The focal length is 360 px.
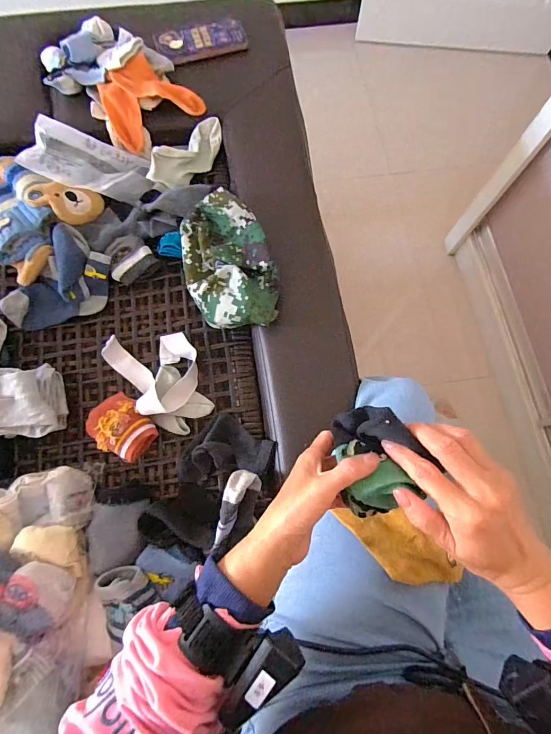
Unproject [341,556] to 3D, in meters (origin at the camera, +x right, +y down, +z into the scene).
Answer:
(0.072, 0.205, 0.390)

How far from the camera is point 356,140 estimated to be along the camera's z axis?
1346mm

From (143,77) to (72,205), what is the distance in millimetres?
251

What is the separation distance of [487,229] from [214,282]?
0.902 meters

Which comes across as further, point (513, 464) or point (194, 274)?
point (513, 464)

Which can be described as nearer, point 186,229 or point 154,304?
point 186,229

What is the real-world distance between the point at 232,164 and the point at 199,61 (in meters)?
0.242

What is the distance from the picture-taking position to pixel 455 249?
3.841 feet

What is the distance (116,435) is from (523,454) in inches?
40.85

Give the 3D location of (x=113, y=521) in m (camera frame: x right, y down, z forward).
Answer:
(-0.215, 0.206, 0.482)

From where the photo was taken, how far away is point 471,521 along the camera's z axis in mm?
248

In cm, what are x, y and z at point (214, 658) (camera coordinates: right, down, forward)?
(-4.6, 21.8, 27.1)

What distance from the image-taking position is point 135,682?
0.852 feet

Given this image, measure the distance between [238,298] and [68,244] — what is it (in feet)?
0.973

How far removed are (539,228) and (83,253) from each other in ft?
3.351

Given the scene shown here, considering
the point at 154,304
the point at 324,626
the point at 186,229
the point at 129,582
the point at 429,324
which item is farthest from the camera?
the point at 429,324

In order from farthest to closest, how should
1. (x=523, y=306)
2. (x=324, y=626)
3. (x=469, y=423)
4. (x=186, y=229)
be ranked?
(x=469, y=423), (x=523, y=306), (x=186, y=229), (x=324, y=626)

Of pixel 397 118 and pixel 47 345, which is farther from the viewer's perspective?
pixel 397 118

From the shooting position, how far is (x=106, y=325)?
613mm

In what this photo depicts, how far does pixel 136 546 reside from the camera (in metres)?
0.479

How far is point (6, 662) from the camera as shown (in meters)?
0.386

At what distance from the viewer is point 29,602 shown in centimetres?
41.0

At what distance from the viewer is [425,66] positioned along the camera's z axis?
4.419ft
